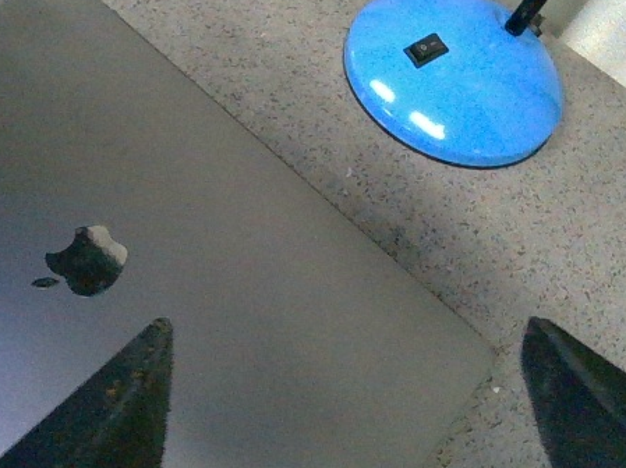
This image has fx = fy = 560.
Operator: In the direction the gripper is pointing, how far off is the lid @ (x=59, y=259)?
Robot: 11.4 cm
Operator: Does the end effector need a leftward or rightward shift to align with the lid @ (x=59, y=259)?
Robot: Left
